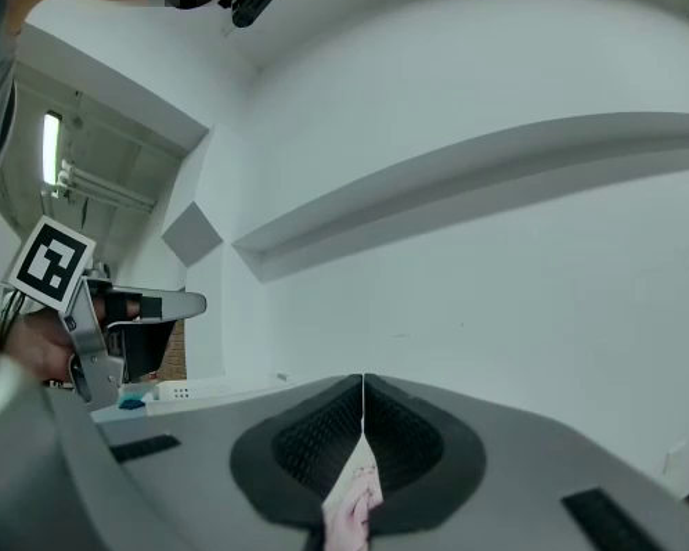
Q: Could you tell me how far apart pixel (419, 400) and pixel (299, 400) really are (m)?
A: I get 0.051 metres.
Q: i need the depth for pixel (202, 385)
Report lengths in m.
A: It's roughly 0.522 metres from the lens.
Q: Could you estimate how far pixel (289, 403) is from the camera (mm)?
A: The depth is 79 millimetres.
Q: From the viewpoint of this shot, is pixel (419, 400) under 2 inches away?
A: Nope
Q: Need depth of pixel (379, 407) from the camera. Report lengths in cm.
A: 8.9 centimetres, roughly.
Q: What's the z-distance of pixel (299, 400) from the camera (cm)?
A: I'd say 8.1 centimetres.
